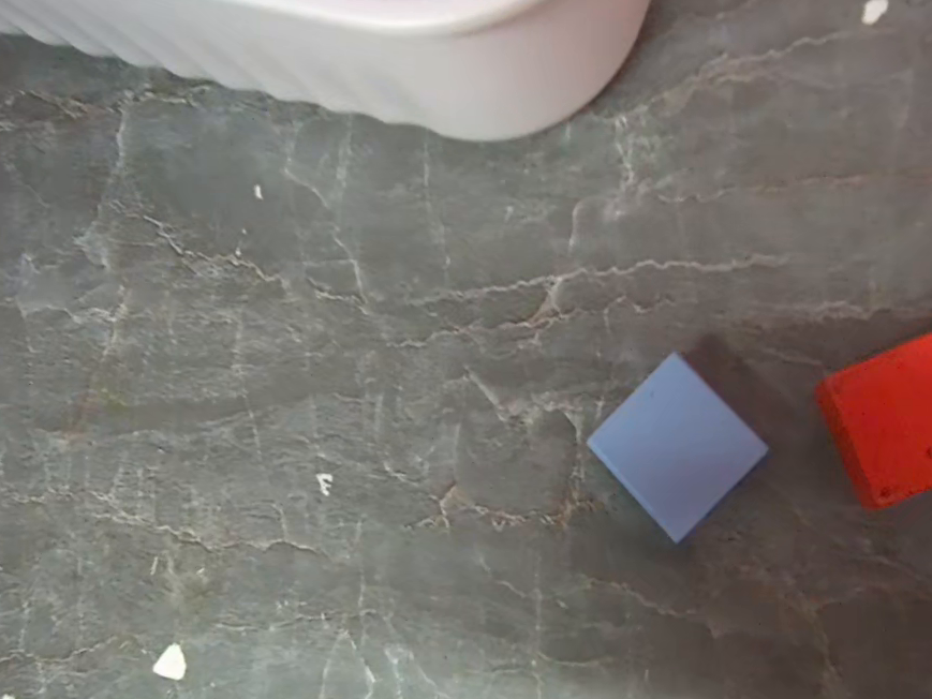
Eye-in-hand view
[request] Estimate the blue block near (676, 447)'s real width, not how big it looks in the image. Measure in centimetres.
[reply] 3.0 cm.
